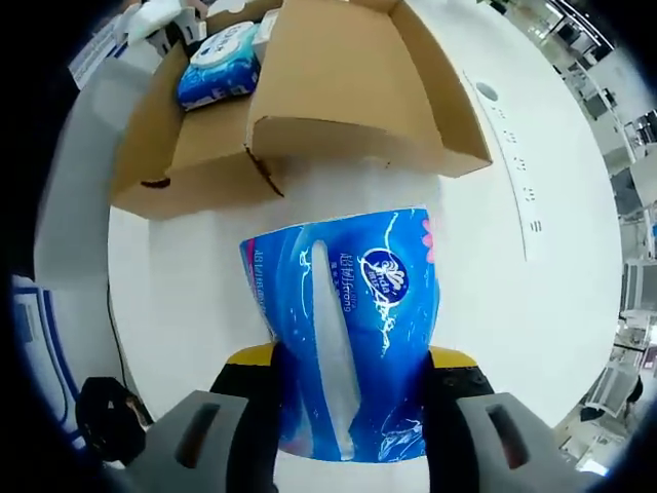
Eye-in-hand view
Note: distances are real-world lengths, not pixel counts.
The straight-line distance between the spot at 216,97 and the spot at 428,133 is 0.232 m.
The range from the camera to the spot at 382,149 is 0.113 m.
The depth of the spot at 216,97 is 0.168 m.
The actual distance between the spot at 197,103 and the spot at 452,295 is close to 0.349 m.
The direct distance between the spot at 359,355 and the spot at 398,149 works out to 0.110 m.
The camera sees the spot at 398,149 at a depth of 0.114 m.
Along the camera's viewing axis, the spot at 452,295 is 0.178 m out.
